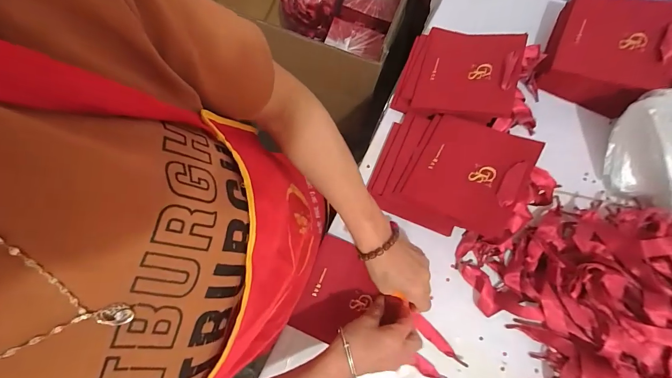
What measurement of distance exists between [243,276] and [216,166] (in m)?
0.074

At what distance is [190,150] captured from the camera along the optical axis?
18.7 cm

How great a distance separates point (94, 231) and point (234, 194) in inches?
2.94

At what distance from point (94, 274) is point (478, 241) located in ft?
1.439

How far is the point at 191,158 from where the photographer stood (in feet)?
0.607

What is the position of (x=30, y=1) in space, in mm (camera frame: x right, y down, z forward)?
(-120, -74, 125)

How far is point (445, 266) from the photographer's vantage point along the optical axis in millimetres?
470

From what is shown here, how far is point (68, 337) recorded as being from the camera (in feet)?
0.480

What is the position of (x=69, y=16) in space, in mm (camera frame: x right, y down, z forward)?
(-114, -74, 136)

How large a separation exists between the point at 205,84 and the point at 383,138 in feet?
1.092

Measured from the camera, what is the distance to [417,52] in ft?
1.735

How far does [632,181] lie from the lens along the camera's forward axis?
468 millimetres

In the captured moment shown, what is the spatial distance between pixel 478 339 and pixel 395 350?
0.152m

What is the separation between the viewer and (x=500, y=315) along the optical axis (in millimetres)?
451

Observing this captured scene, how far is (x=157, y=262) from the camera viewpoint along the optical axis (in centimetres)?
16.8

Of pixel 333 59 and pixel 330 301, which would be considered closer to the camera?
pixel 330 301

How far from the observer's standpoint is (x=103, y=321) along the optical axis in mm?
155

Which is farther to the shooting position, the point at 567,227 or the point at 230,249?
the point at 567,227

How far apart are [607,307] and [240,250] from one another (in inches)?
18.13

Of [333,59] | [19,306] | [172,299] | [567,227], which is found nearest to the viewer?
[19,306]

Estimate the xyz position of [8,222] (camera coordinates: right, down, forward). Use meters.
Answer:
(-0.130, 0.014, 0.126)

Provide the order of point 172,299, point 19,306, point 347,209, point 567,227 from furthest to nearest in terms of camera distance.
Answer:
point 567,227
point 347,209
point 172,299
point 19,306

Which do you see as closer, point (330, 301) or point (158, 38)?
point (158, 38)
